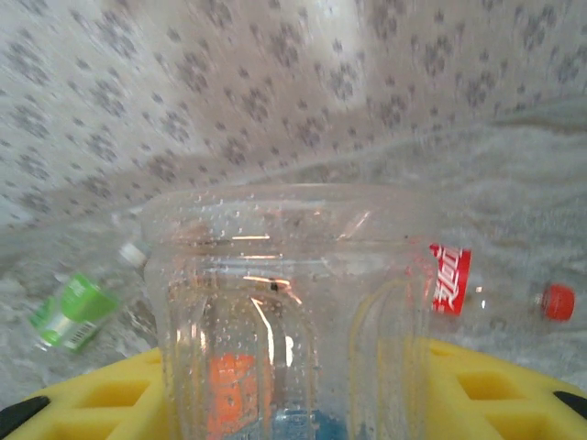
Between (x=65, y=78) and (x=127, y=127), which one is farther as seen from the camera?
(x=127, y=127)

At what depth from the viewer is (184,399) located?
6.3cm

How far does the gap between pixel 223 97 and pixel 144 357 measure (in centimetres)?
42.5

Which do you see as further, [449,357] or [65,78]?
[65,78]

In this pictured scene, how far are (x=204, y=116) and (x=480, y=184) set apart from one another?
359mm

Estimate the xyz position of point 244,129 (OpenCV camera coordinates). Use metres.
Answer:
(-0.070, -0.126, 0.498)

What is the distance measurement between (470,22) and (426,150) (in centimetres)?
15.4

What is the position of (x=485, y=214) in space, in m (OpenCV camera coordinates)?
(0.215, -0.006, 0.401)

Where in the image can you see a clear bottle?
[284, 275]

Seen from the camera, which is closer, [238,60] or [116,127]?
[238,60]

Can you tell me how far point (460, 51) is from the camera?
1.412ft

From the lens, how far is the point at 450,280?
307mm

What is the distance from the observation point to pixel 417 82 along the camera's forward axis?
46.0 centimetres

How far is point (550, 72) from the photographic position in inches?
18.17

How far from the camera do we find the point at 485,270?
0.364 metres

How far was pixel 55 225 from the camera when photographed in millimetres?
587

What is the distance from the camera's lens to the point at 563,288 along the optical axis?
29.6cm

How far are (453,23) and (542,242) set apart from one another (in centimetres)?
26.1
